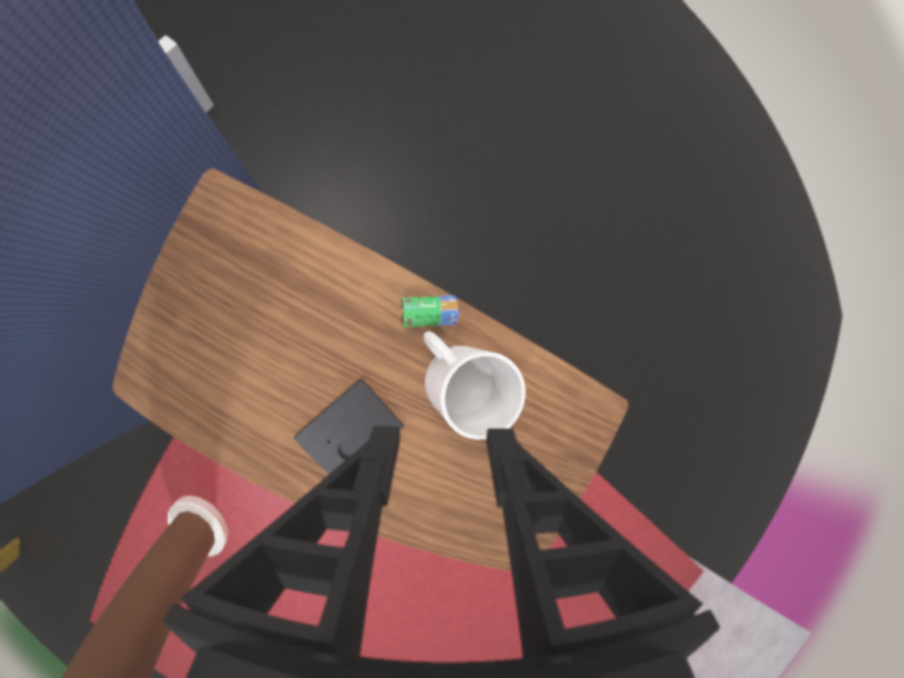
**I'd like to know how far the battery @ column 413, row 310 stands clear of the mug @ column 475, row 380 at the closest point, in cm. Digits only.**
1.3

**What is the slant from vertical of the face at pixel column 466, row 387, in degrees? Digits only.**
90

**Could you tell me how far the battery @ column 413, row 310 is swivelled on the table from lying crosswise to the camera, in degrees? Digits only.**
3

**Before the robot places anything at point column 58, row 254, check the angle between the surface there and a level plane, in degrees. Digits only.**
90

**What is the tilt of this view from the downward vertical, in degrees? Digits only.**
15

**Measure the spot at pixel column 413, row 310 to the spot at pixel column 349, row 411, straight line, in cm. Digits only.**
13.8

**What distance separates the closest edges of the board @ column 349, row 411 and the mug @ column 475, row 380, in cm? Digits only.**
4.3

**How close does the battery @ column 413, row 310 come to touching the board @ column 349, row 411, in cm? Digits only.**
7.6

